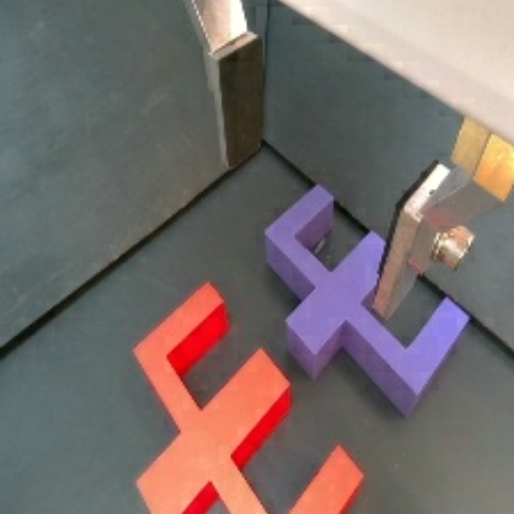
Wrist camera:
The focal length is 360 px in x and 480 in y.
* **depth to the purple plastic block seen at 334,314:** 27 centimeters.
